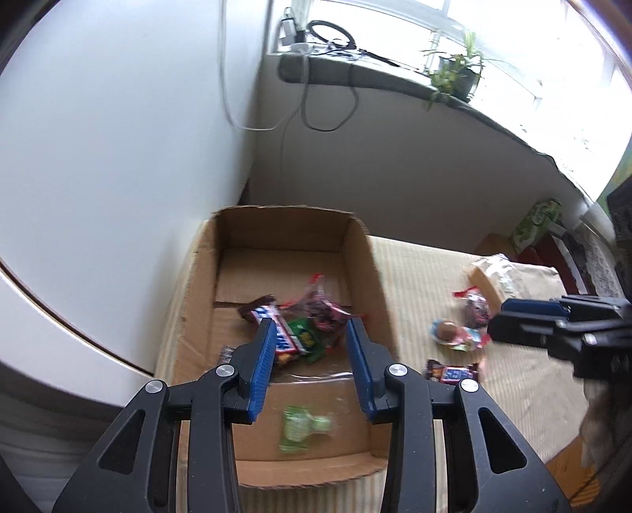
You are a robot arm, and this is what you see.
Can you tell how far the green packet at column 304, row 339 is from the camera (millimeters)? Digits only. 230
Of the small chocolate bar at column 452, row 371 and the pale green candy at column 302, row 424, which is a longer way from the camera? small chocolate bar
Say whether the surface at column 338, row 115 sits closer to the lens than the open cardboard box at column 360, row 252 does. No
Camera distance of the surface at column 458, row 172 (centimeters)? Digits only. 61.1
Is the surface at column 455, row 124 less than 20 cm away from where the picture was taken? No
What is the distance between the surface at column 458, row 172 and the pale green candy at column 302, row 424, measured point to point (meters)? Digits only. 0.765
